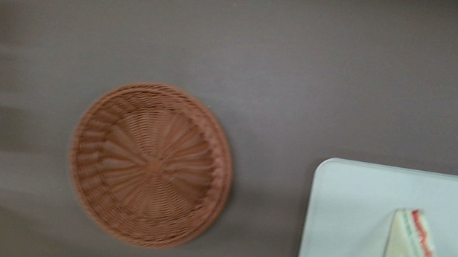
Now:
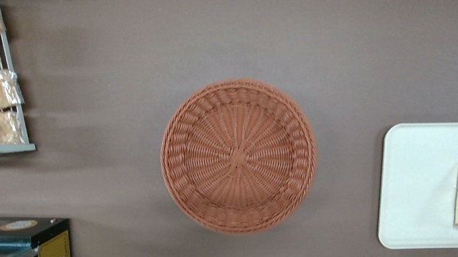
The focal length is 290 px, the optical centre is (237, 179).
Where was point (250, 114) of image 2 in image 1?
[173, 122]
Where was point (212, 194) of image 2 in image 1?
[125, 199]
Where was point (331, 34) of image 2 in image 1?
[273, 50]
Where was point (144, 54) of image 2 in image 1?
[74, 41]
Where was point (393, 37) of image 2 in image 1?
[340, 63]
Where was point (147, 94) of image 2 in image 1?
[73, 84]
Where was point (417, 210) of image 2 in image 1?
[342, 254]
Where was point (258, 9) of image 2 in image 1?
[198, 11]
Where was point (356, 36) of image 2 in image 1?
[299, 56]
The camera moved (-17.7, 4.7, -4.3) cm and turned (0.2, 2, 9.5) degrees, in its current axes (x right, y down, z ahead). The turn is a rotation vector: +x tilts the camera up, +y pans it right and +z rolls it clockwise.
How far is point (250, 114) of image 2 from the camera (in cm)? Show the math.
Match in image 1: (173, 122)
Lens distortion: small
With the camera's turn undone = (173, 122) rotated by (-0.2, -2, -9.5) degrees = (154, 135)
Parallax in x = 154 − 250 = -96 px
Pixels from centre = 154 − 237 = -83 px
Depth = (focal length × move right − pixels from centre × move ahead) / parallax = (290 × (-17.7) − (-83) × (-4.3)) / (-96) = (-5133 − 356.9) / (-96) = -5489.9 / (-96) = 57.2 cm
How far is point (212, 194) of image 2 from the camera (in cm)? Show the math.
Match in image 1: (125, 199)
Lens distortion: small
With the camera's turn undone = (125, 199) rotated by (-0.2, -2, -9.5) degrees = (118, 220)
Parallax in x = 118 − 212 = -94 px
Pixels from centre = 118 − 237 = -119 px
Depth = (focal length × move right − pixels from centre × move ahead) / parallax = (290 × (-17.7) − (-119) × (-4.3)) / (-94) = (-5133 − 511.7) / (-94) = -5644.7 / (-94) = 60.0 cm
